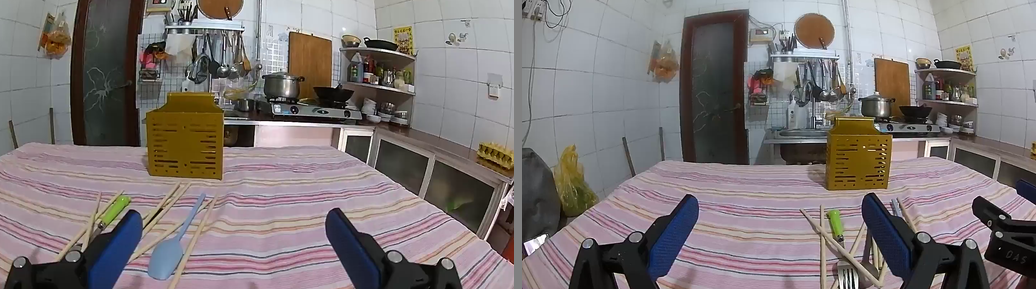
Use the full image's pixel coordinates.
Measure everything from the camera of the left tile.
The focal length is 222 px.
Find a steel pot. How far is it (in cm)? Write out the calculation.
Location: (282, 85)
Endpoints: (264, 85), (299, 85)
Apparent span = 299 - 264 = 35 px
Real span ≈ 23.1 cm
Distance from the camera = focal length · real span / apparent span = 222 · 23.1 / 35 = 146.5 cm
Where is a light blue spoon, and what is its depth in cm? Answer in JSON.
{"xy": [168, 253], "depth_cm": 21.6}
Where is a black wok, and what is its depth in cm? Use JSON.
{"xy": [333, 93], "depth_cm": 142.6}
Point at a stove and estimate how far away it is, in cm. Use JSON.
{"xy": [314, 112], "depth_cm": 132.9}
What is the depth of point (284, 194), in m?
0.367
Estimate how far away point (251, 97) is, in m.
1.720
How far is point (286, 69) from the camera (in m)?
1.735
